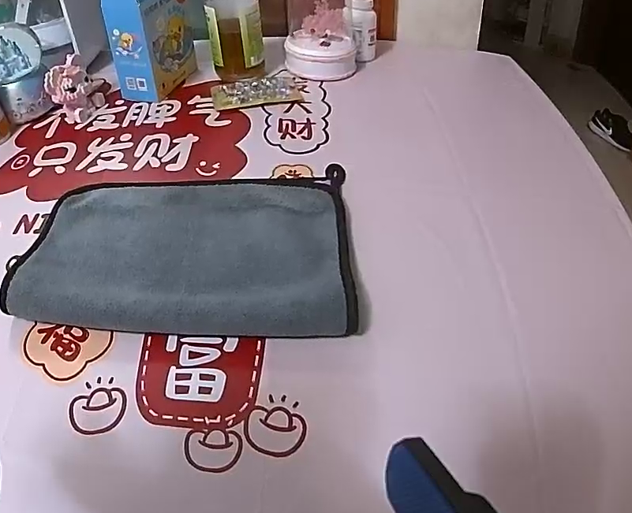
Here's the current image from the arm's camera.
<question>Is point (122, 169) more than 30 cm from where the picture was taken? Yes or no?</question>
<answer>Yes</answer>
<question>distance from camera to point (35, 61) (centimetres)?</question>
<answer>56.4 cm</answer>
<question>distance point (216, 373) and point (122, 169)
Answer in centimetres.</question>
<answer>29.4 cm</answer>
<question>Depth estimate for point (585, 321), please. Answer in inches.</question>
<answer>15.7 in</answer>
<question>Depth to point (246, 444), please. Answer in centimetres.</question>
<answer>30.9 cm</answer>
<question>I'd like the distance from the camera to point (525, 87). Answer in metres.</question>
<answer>0.712 m</answer>
